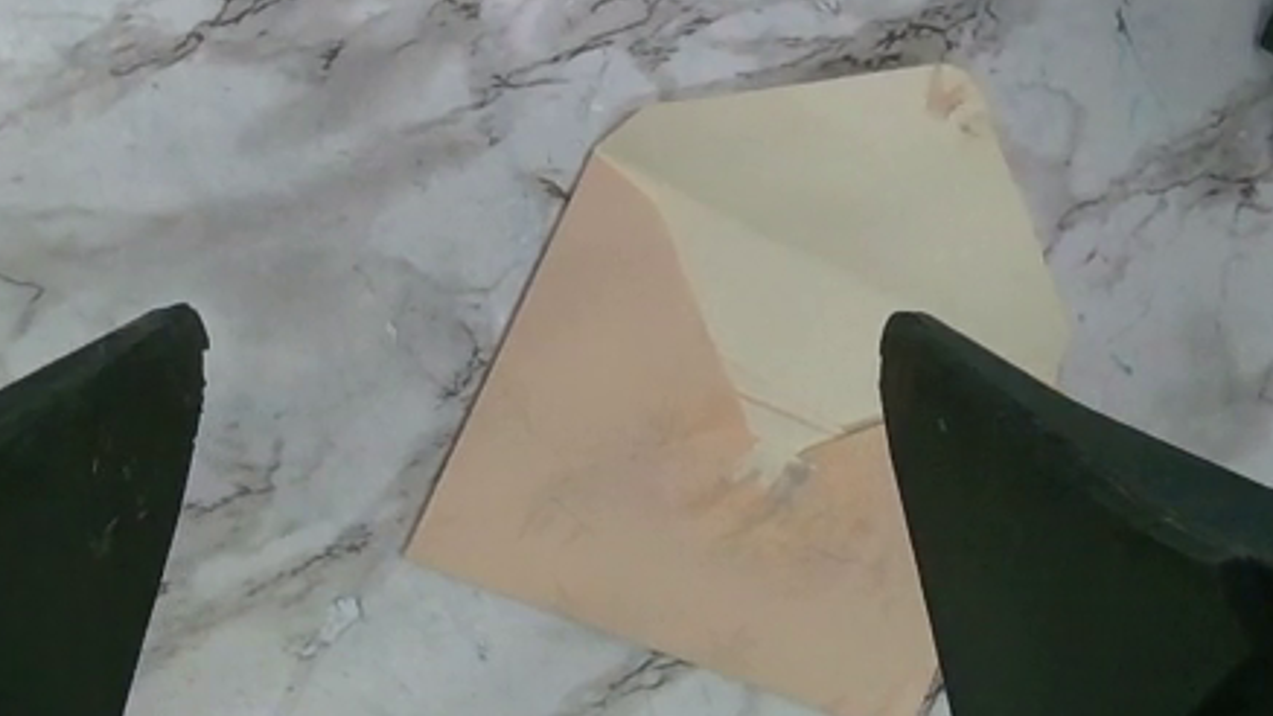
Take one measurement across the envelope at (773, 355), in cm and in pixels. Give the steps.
Real size: about 16.7 cm
Endpoints: (657, 651), (885, 74)
Apparent size = sqrt((885 - 657)^2 + (651 - 74)^2) = 620 px
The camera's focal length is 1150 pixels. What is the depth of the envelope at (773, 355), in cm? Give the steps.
Distance from the camera = focal length * real size / apparent size = 1150 * 16.7 / 620 = 31.0 cm
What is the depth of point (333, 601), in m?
0.279
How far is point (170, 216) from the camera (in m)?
0.261
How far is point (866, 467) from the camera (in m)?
0.320
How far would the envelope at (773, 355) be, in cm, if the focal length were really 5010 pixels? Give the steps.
Distance from the camera = focal length * real size / apparent size = 5010 * 16.7 / 620 = 134.9 cm
